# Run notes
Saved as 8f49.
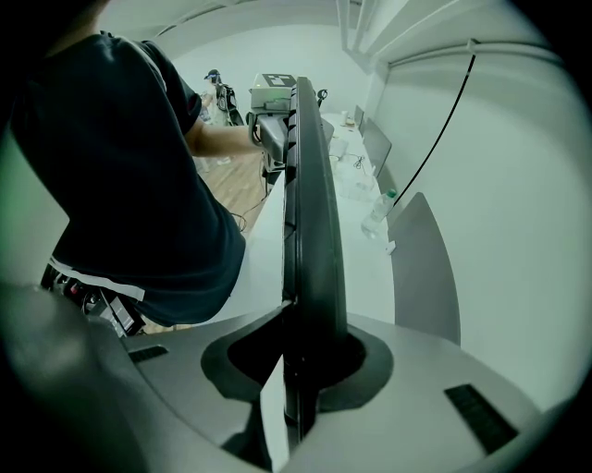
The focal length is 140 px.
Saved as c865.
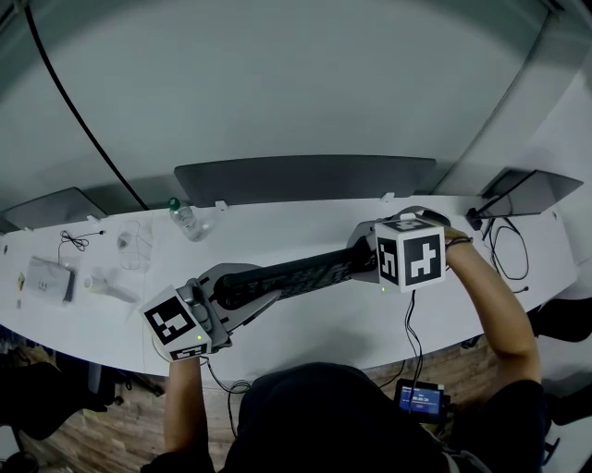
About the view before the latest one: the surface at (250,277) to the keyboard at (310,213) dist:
41.6 centimeters
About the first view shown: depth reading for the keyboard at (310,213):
7.5 centimeters
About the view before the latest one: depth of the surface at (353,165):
88.0 centimeters
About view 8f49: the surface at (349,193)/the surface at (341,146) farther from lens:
the surface at (341,146)
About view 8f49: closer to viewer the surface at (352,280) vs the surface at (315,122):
the surface at (315,122)
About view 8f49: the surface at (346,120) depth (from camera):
157.7 centimeters
